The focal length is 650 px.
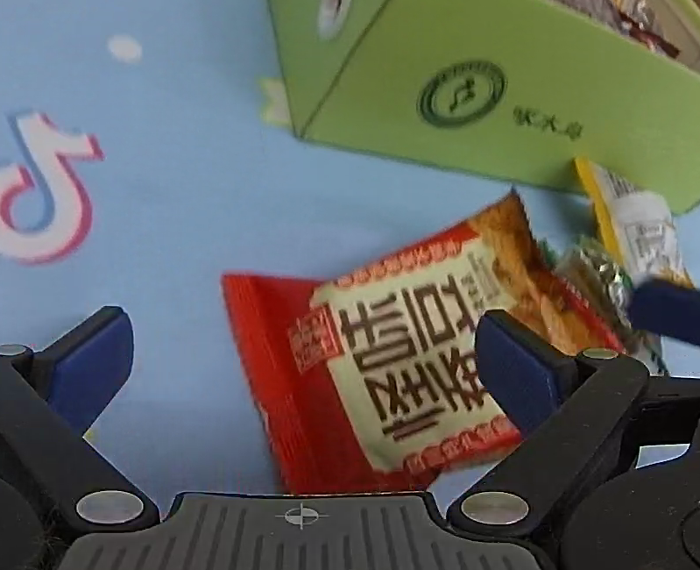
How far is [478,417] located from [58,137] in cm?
15.1

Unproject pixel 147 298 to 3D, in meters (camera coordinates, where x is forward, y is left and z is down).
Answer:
(0.180, 0.057, 0.005)

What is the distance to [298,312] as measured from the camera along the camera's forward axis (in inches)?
7.76

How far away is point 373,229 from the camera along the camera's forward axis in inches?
9.41

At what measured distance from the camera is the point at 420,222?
255 millimetres

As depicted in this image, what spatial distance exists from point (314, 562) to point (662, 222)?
286 millimetres

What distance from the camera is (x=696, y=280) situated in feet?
1.164

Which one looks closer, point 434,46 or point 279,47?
point 434,46

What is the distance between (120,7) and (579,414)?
229mm

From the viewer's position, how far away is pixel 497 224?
20.0 centimetres

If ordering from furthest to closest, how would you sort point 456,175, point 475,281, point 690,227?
point 690,227 > point 456,175 > point 475,281

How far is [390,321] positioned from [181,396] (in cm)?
6.0

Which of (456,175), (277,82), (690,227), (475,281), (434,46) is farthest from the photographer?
(690,227)

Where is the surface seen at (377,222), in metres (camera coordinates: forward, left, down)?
(0.242, -0.010, -0.023)

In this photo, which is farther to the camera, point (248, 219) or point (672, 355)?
point (672, 355)

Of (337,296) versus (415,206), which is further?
(415,206)

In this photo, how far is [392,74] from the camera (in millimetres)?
221

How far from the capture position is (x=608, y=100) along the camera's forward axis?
0.855ft

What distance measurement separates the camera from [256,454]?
173 millimetres

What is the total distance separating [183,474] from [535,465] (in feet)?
0.360

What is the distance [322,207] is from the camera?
232 millimetres

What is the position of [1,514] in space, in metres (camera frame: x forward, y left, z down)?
(0.059, 0.036, 0.026)

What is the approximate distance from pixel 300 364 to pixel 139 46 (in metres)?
0.136
